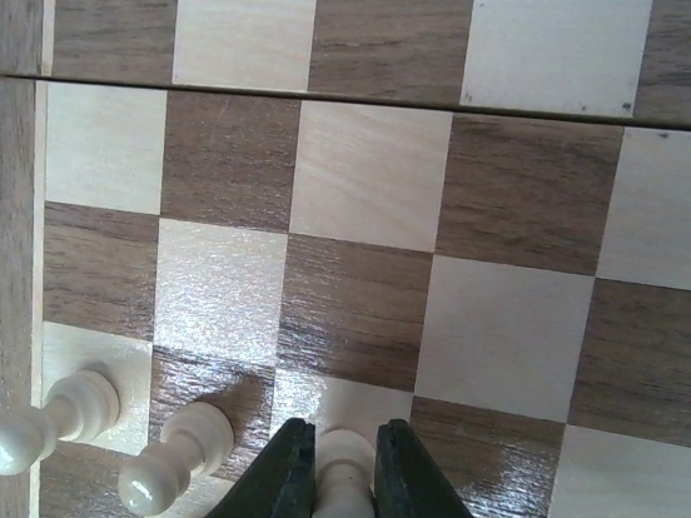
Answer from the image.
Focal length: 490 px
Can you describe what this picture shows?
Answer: A black gripper is around a cream chess piece on a brown and cream wooden chessboard, with two cream pawns to its left.
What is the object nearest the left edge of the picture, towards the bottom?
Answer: It is a cream-coloured chess pawn.
Quick one: depth of the cream-white pawn at pixel 344,513? Use a full sentence.
Answer: The cream-white pawn at pixel 344,513 has a depth from the camera of 0.080 metres.
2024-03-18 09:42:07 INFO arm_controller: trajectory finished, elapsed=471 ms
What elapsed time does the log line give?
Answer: 471 ms
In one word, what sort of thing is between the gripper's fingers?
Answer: Chessman
